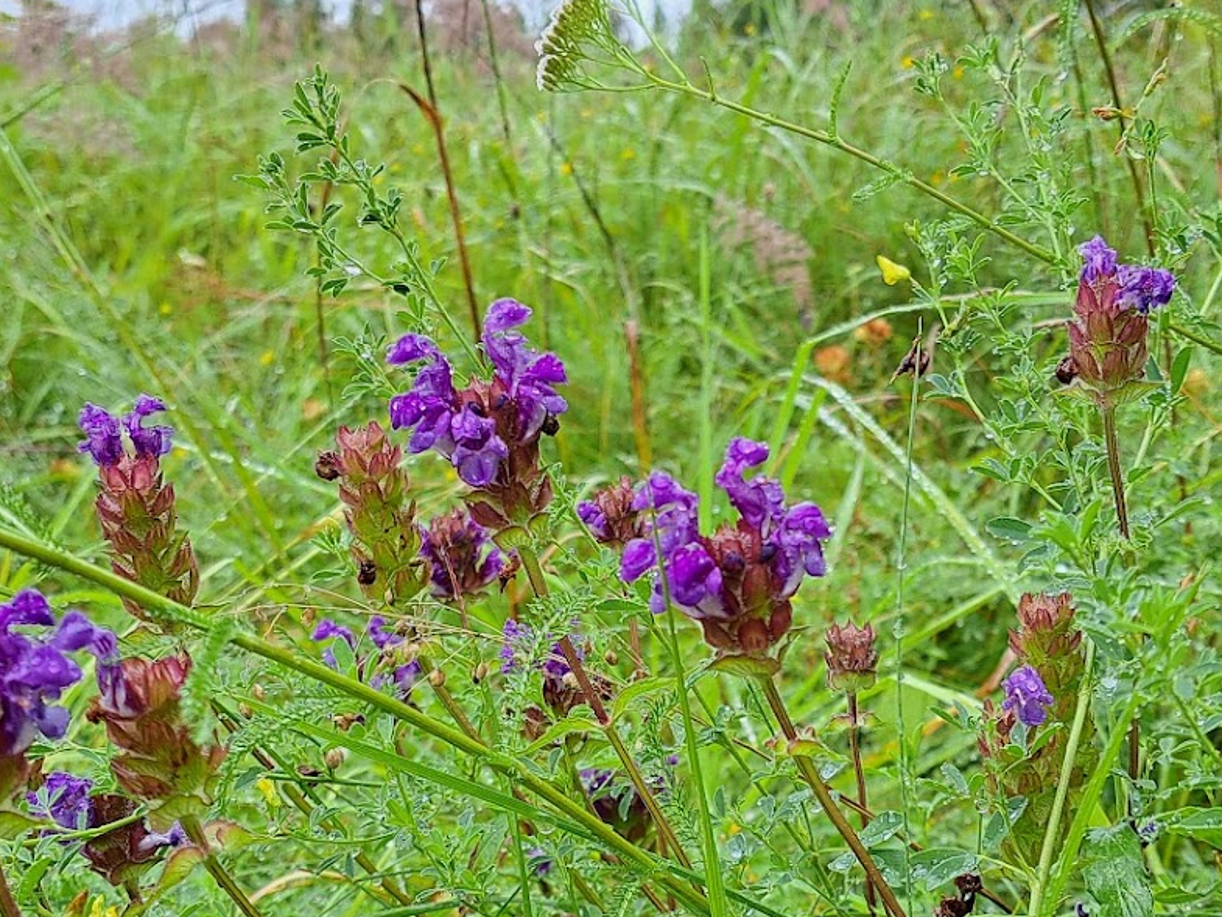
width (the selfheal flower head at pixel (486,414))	2 cm
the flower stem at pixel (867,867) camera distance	22 cm
